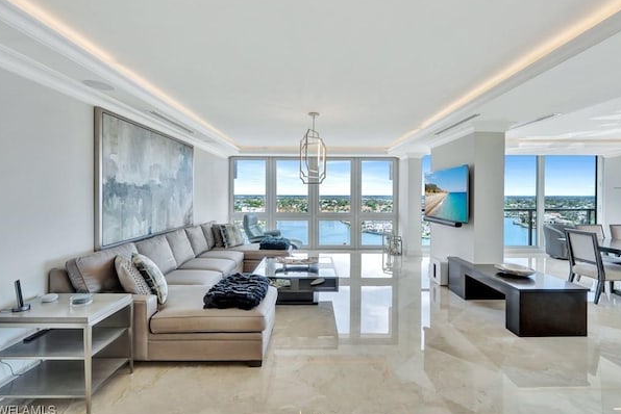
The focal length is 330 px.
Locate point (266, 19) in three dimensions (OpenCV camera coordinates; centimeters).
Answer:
(-27, -116, 205)

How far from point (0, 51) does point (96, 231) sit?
1627mm

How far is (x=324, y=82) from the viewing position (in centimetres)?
319

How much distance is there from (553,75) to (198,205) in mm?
5456

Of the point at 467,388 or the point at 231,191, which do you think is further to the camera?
the point at 231,191

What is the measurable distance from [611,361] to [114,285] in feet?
14.1

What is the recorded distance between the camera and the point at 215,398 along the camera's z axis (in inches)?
91.3

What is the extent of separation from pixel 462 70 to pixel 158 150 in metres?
3.72

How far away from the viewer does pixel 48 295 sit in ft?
8.06

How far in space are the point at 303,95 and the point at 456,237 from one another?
311 cm

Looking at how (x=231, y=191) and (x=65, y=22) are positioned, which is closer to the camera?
(x=65, y=22)

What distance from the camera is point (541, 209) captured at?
8.07m

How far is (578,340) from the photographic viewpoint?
3173 millimetres

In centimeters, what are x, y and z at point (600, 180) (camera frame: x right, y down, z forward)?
(703, -64, 794)

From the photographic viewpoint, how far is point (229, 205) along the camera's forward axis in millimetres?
8336

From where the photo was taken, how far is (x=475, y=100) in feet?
11.2

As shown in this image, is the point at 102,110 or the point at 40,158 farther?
the point at 102,110

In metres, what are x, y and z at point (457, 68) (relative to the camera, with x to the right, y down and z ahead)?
(1.25, -1.17, 2.78)

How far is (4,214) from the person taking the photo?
2.32 m

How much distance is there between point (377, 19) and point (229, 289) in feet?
7.71

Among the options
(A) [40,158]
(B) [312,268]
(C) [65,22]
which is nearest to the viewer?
(C) [65,22]

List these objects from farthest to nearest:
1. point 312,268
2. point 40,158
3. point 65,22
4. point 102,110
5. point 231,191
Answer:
point 231,191
point 312,268
point 102,110
point 40,158
point 65,22

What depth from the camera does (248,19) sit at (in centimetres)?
205
